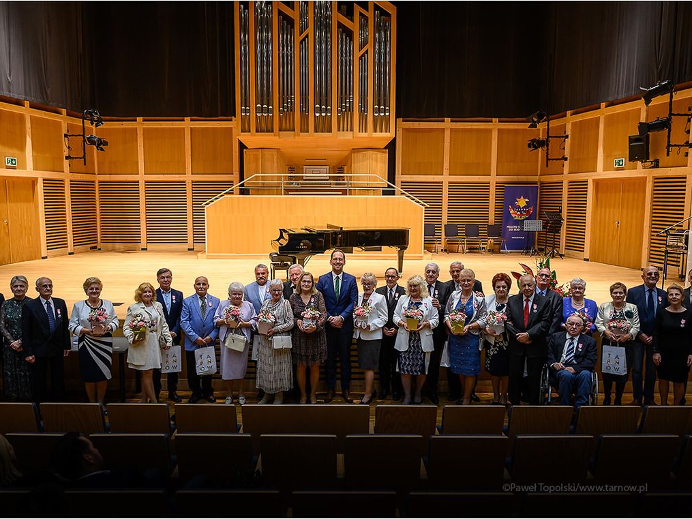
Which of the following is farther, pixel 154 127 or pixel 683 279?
pixel 154 127

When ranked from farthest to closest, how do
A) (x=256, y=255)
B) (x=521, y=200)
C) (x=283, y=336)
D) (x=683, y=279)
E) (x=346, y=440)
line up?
(x=521, y=200), (x=256, y=255), (x=683, y=279), (x=283, y=336), (x=346, y=440)

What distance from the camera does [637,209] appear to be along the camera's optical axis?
1168 cm

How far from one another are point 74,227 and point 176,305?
10517 millimetres

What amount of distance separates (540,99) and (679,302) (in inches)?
399

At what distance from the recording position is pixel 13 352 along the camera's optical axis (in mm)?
4975

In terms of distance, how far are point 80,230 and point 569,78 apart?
1274cm

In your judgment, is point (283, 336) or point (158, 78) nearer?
point (283, 336)

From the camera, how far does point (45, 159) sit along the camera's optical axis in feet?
42.5

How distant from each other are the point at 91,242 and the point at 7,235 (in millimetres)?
2867

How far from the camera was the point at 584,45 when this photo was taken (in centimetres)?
1154

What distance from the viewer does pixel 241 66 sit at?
12.5 metres

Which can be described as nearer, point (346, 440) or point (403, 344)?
point (346, 440)

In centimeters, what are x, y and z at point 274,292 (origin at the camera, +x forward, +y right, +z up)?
(495, -66, -31)

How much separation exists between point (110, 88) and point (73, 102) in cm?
126

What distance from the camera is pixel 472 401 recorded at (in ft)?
18.1

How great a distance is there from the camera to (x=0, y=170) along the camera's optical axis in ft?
37.8

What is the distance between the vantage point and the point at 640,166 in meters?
11.3

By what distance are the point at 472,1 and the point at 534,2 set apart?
1556mm

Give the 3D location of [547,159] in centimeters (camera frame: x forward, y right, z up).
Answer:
(1380, 510, 252)

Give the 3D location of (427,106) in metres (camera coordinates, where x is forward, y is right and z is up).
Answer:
(13.90, 2.09, 3.93)

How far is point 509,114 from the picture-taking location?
13.9 metres

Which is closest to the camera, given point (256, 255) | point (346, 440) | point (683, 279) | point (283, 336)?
point (346, 440)
